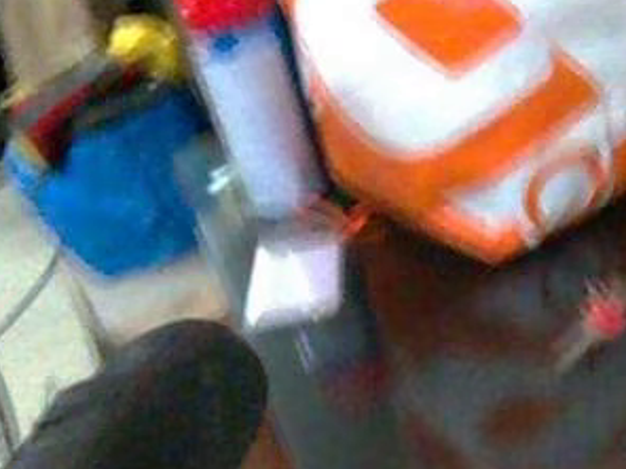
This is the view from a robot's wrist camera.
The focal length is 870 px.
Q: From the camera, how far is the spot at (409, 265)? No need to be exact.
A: Looks like 53 cm.
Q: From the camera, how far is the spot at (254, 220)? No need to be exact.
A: Looks like 62 cm.
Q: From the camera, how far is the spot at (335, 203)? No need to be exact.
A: Looks like 59 cm.
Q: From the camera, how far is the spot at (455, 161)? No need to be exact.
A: Looks like 47 cm.
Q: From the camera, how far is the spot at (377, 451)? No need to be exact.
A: Looks like 41 cm.
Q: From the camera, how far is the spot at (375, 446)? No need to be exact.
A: Looks like 42 cm.
